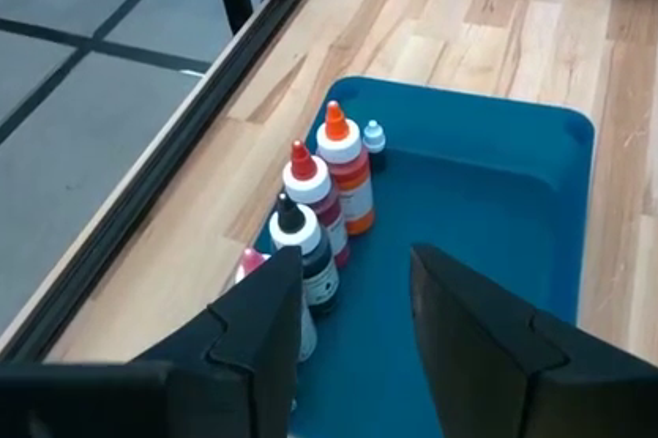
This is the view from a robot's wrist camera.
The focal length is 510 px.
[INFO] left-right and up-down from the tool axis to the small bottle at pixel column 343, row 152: 1 cm right and 4 cm down
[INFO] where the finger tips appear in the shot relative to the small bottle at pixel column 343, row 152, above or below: below
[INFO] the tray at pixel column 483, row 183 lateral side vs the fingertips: right
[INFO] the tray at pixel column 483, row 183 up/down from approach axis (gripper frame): 8 cm down
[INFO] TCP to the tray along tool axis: 28 cm
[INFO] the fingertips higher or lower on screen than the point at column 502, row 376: higher
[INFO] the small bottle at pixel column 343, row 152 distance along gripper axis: 21 cm
